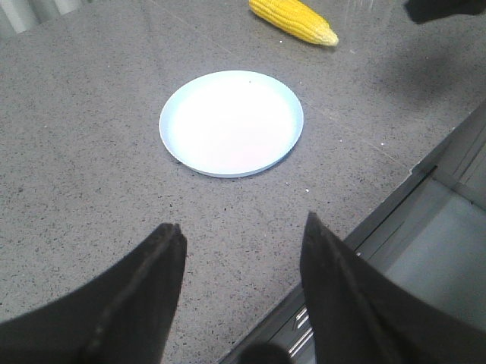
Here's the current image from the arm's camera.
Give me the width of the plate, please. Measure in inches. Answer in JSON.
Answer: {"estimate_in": 7.1}
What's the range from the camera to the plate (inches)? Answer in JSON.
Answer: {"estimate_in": 19.3}
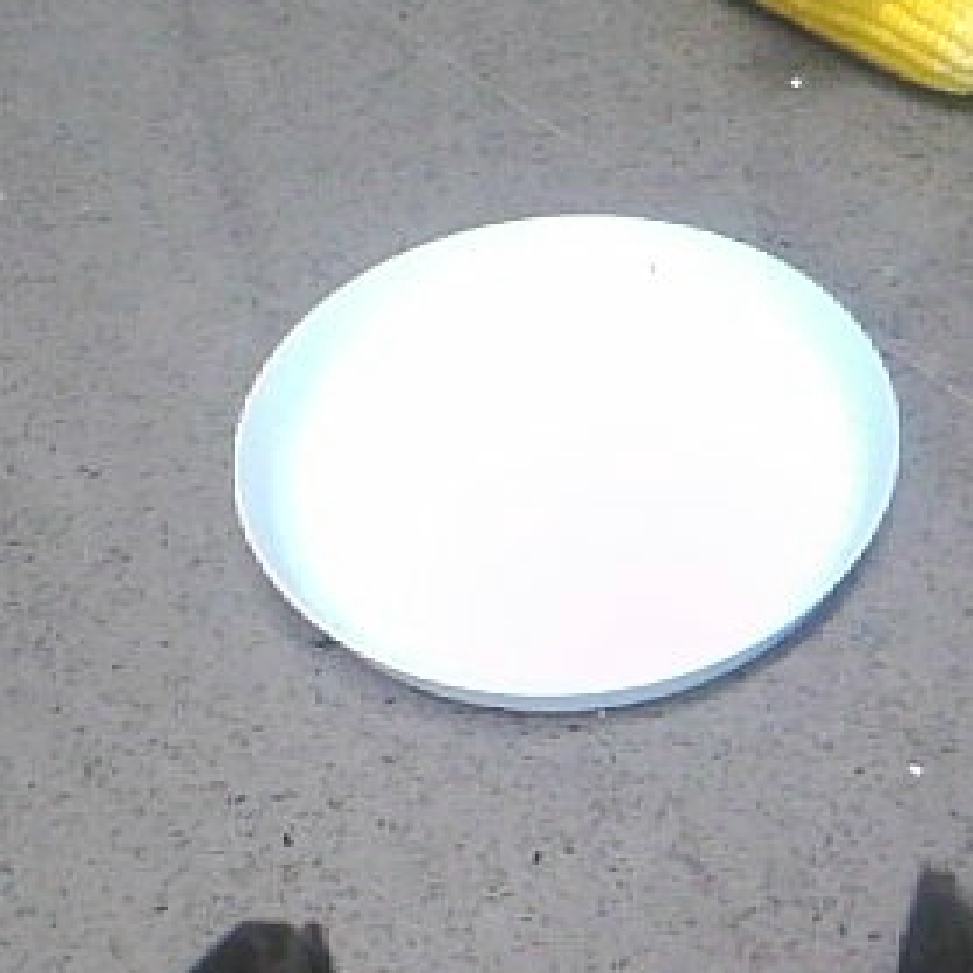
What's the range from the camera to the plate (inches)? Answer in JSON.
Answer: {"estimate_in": 19.3}
